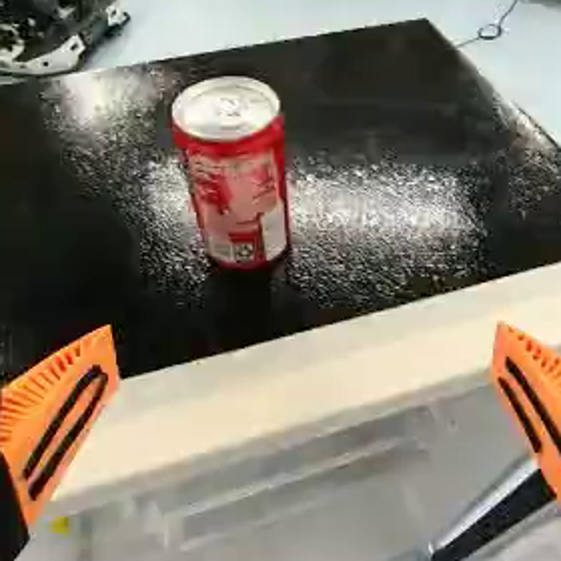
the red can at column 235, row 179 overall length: 112 millimetres
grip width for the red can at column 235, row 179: 50 millimetres
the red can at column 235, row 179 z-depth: 245 millimetres
